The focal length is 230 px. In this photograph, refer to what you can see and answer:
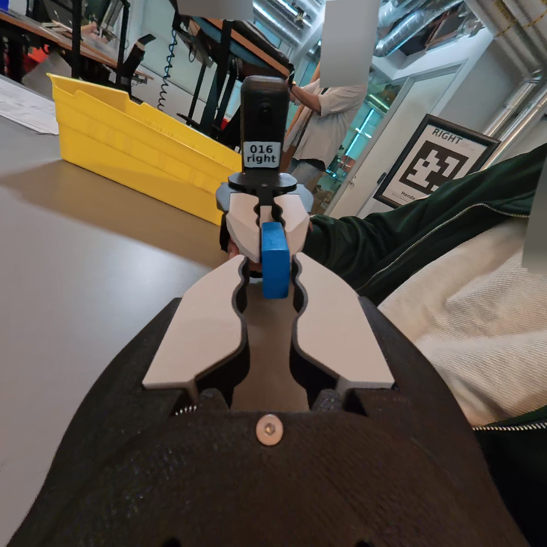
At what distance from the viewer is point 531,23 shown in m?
1.770

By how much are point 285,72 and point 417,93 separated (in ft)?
8.889

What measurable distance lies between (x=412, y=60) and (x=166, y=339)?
4.741 metres

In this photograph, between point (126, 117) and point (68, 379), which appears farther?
point (126, 117)

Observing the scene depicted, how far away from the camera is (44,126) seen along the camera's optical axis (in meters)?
0.398

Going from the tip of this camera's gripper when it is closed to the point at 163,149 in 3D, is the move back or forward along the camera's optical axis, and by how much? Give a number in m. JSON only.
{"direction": "forward", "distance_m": 0.189}

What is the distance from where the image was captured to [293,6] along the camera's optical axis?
3974 millimetres

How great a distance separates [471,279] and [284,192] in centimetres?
24.6

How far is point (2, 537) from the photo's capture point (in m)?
0.090

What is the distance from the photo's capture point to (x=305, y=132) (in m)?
1.912

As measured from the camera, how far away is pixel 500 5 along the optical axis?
180.4cm

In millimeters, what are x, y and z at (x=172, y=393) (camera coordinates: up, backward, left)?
(-32, -61, 27)

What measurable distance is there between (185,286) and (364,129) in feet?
16.285

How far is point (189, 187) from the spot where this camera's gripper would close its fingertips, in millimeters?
294

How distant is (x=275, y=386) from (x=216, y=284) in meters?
0.142

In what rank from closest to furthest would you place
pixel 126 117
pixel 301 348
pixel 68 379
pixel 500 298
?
pixel 301 348
pixel 68 379
pixel 500 298
pixel 126 117

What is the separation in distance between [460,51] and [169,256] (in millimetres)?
3859

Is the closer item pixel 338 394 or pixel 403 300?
pixel 338 394

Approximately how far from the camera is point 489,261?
270 mm

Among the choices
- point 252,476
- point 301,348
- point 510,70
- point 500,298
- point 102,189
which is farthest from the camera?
point 510,70

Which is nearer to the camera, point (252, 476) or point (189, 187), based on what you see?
point (252, 476)

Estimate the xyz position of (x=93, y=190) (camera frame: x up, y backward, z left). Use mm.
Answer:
(113, -315, 247)

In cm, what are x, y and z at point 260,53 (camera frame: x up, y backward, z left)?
(127.1, -132.9, 7.3)

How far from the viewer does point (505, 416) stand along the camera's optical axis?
19.7cm

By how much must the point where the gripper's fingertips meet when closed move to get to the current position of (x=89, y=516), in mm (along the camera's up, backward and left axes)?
(-51, 105, 30)

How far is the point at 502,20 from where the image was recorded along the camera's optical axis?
1863 millimetres

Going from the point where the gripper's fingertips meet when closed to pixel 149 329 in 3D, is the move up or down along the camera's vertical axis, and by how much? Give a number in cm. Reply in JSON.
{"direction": "down", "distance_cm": 2.9}
